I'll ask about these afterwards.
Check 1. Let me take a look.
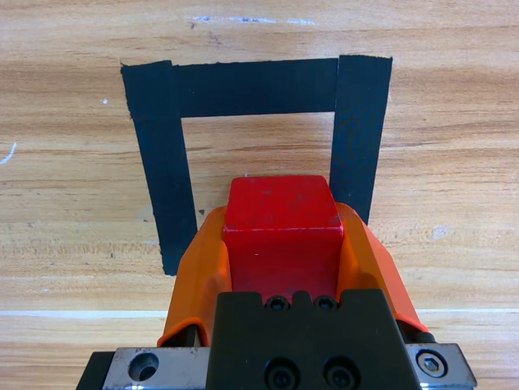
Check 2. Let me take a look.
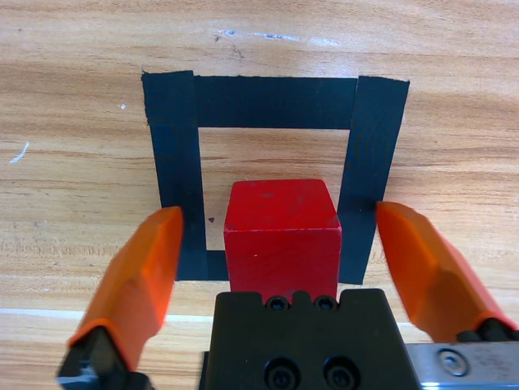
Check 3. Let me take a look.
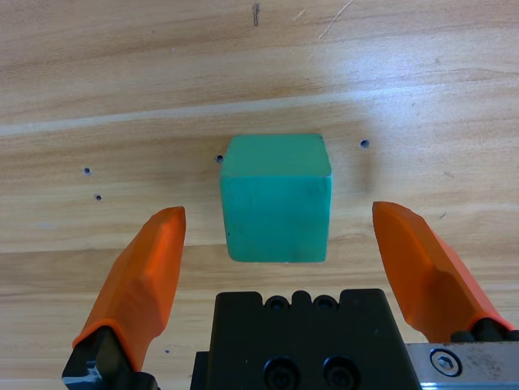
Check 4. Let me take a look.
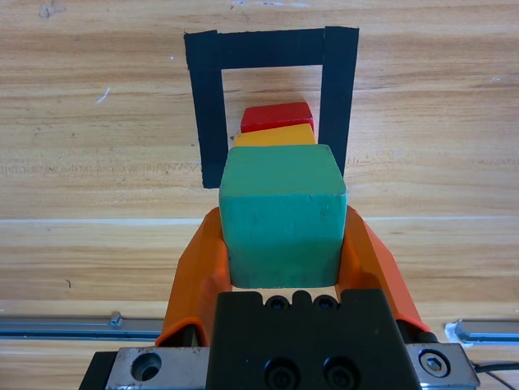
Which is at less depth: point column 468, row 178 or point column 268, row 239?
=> point column 268, row 239
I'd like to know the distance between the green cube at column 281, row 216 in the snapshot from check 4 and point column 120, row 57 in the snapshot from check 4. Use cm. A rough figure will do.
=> 16 cm
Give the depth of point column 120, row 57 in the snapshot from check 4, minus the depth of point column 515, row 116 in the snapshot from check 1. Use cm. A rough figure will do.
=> 7 cm
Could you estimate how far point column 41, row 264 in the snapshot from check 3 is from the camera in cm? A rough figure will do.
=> 20 cm
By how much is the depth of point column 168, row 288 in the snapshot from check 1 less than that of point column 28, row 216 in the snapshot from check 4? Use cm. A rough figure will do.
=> 8 cm
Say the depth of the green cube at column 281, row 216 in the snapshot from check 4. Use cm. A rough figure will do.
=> 11 cm
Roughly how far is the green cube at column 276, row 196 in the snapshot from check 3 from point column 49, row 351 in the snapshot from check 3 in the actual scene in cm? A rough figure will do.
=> 25 cm
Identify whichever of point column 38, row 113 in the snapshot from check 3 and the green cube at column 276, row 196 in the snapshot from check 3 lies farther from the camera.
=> point column 38, row 113 in the snapshot from check 3
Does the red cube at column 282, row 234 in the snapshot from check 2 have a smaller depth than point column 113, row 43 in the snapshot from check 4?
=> yes
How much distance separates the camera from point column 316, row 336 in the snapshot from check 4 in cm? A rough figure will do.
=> 7 cm
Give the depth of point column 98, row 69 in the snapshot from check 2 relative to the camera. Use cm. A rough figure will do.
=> 12 cm
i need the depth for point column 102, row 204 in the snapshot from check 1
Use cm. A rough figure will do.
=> 15 cm
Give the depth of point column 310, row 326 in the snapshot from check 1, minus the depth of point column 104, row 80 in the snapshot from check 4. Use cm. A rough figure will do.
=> -14 cm
